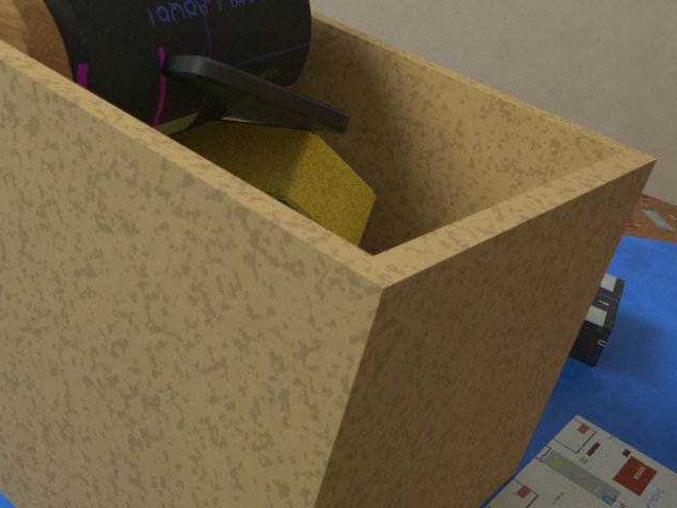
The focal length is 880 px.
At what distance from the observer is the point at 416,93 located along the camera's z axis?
16.10 inches

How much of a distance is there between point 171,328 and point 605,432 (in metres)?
0.31

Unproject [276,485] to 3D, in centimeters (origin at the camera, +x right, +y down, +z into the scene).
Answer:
(-1.7, 6.5, 24.6)

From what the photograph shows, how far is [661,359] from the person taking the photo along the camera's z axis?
0.58 meters

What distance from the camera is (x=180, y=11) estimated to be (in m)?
0.34

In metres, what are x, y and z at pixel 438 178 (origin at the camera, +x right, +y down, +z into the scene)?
(0.046, -0.035, 0.412)

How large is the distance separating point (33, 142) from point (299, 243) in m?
0.11

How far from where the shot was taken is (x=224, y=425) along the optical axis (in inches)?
9.99

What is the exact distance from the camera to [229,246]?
9.27 inches

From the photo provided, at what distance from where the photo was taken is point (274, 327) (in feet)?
0.76

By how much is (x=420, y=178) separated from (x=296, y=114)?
103 mm

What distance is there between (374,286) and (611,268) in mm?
524

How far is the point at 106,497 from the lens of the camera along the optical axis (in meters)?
0.30

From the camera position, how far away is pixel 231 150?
38.2cm

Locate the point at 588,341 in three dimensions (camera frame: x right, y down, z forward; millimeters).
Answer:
(152, 53, 544)

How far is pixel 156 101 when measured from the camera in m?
0.34
